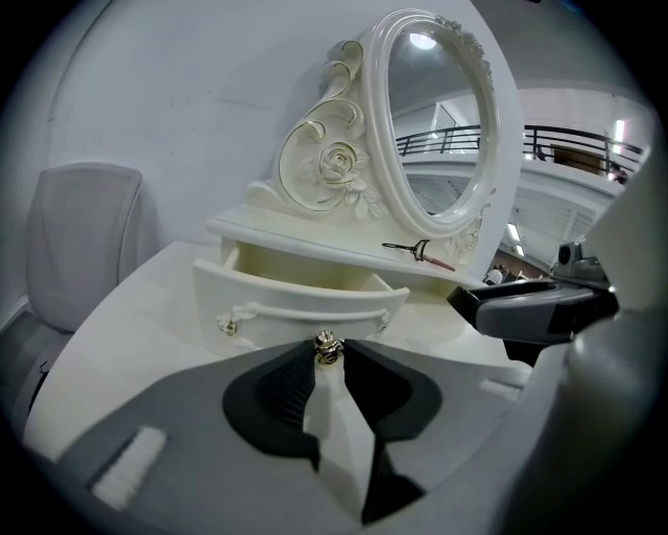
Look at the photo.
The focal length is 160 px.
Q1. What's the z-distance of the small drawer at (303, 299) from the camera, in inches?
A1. In this image, the depth of the small drawer at (303, 299) is roughly 3.9 in.

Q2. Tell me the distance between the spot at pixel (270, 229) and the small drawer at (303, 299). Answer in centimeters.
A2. In the real scene, the spot at pixel (270, 229) and the small drawer at (303, 299) are separated by 6.6 cm, point to point.

